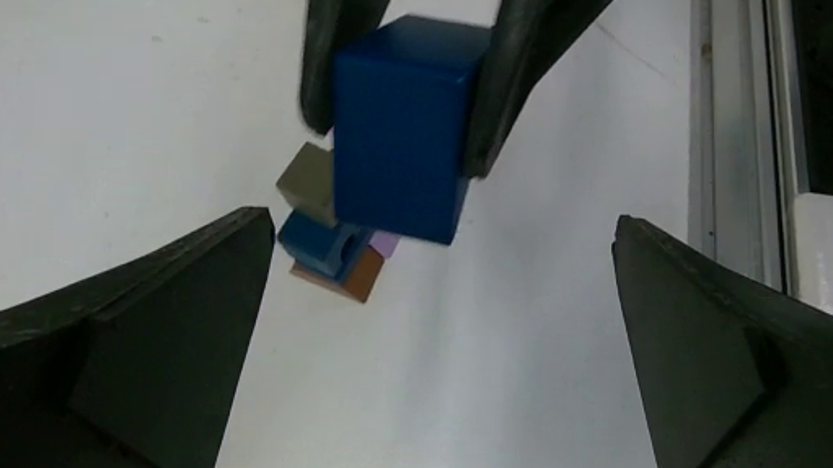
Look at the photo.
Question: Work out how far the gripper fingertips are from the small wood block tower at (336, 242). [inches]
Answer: 7.9

